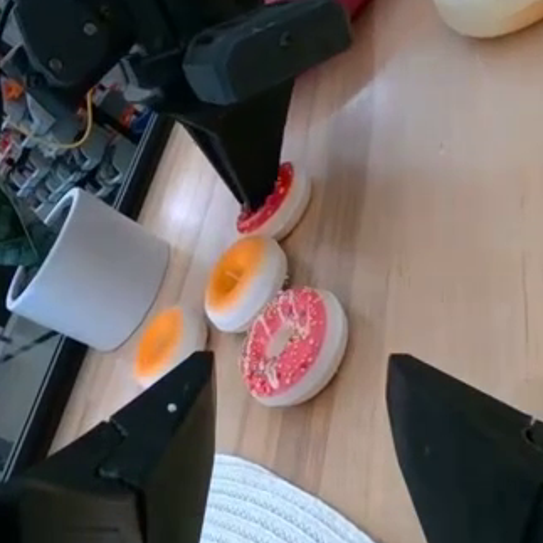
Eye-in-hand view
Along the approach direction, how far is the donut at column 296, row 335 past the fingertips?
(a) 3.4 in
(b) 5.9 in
(a) 3.4 in
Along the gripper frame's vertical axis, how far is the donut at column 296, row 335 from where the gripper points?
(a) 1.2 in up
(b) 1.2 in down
(b) 1.2 in down
